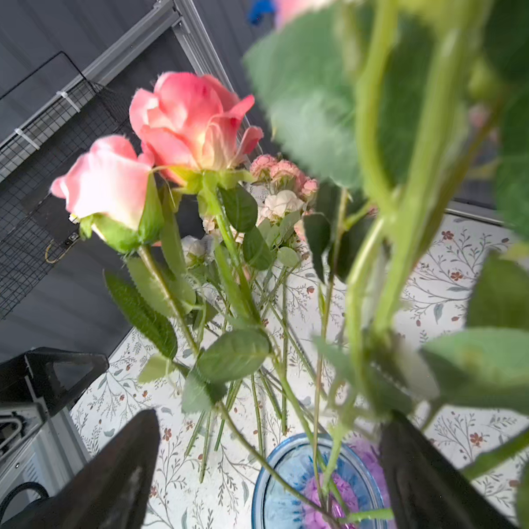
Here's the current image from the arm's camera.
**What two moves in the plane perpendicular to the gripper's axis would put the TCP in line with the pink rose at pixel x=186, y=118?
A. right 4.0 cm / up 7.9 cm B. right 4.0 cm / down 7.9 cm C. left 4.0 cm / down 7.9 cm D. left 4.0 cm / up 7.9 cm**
D

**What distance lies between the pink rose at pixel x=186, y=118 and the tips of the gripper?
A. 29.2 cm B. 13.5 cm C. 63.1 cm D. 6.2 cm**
B

